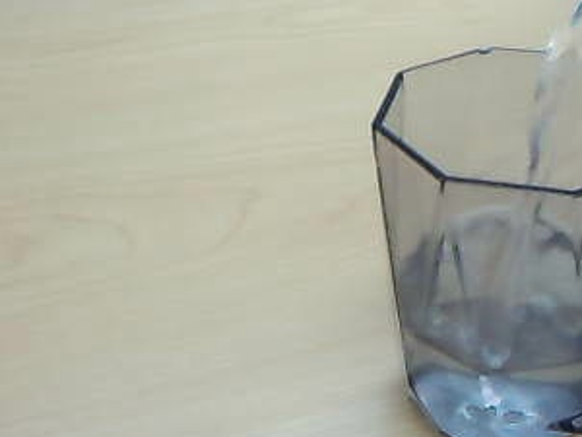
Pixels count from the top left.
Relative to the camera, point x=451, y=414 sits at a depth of 264 mm.
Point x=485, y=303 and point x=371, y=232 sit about 135 mm from each other.
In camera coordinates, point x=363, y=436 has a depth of 277 mm.
